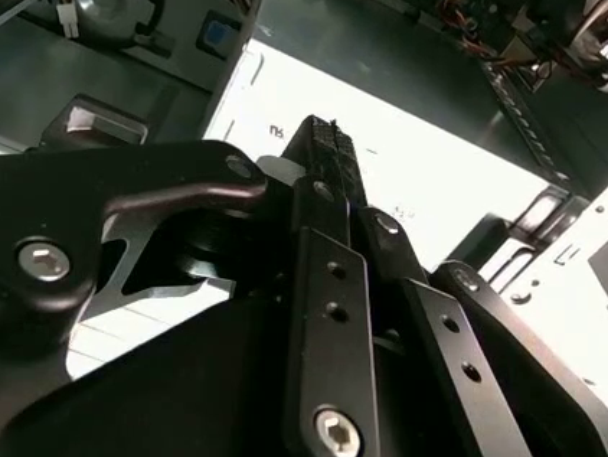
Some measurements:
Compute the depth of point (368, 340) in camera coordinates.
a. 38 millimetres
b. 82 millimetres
b. 82 millimetres
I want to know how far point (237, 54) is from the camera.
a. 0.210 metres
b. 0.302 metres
a. 0.210 metres
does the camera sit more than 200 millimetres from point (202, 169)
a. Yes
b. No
b. No
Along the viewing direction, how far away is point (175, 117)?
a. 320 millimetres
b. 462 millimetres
a. 320 millimetres
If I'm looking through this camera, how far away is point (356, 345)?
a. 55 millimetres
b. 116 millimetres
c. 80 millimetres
c. 80 millimetres
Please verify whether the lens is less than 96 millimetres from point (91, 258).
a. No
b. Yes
b. Yes
